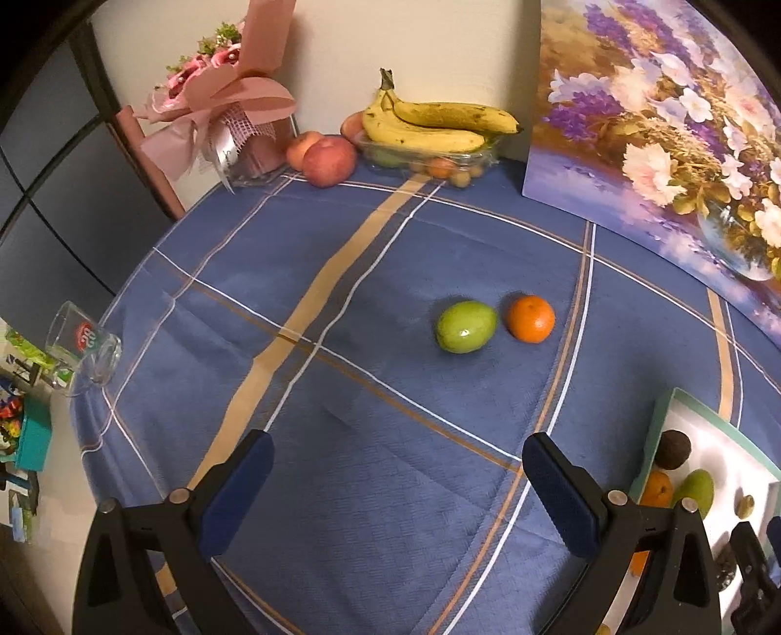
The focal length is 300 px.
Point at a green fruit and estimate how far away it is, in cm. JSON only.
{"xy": [467, 325], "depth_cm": 21.5}
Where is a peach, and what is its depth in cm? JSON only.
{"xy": [329, 161], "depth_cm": 34.0}
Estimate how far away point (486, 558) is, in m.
0.161
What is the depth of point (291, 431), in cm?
22.1
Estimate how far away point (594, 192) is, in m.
0.262
